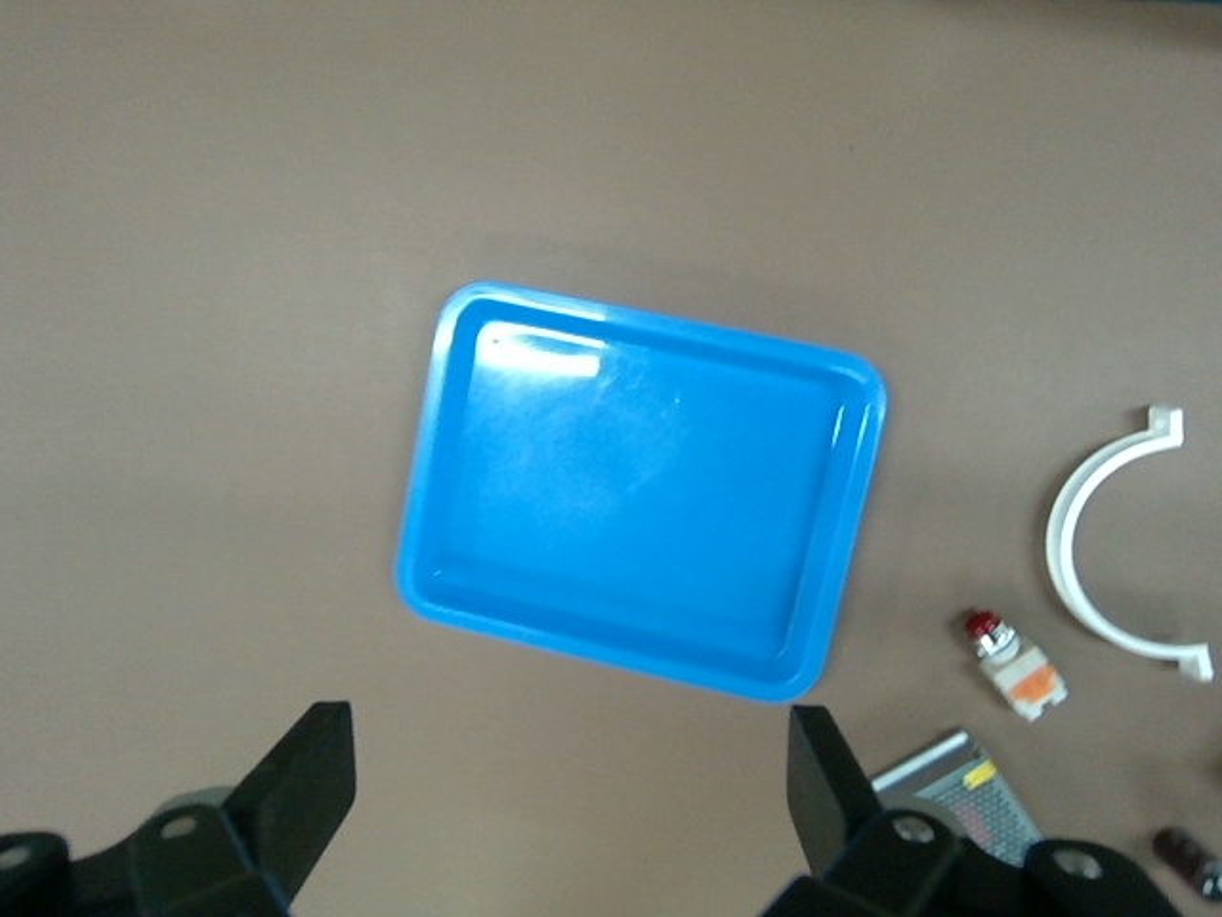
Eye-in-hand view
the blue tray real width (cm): 33.1
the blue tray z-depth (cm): 57.6
